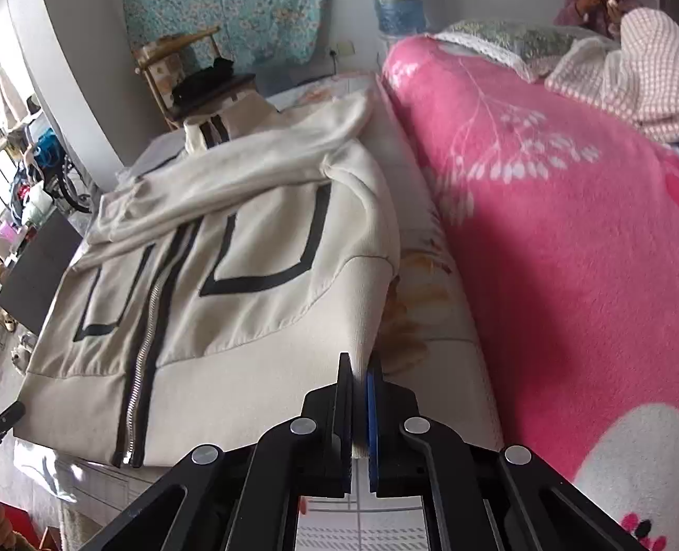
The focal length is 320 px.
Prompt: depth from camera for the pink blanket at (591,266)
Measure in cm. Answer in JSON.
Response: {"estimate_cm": 16.0}

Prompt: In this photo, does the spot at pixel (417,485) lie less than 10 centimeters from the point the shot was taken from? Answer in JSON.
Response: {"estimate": true}

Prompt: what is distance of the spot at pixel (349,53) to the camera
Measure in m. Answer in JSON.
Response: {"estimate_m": 1.542}

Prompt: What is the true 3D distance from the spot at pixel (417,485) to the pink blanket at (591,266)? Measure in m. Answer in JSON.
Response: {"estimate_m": 0.181}

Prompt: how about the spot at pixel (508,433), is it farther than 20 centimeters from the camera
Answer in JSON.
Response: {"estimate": false}

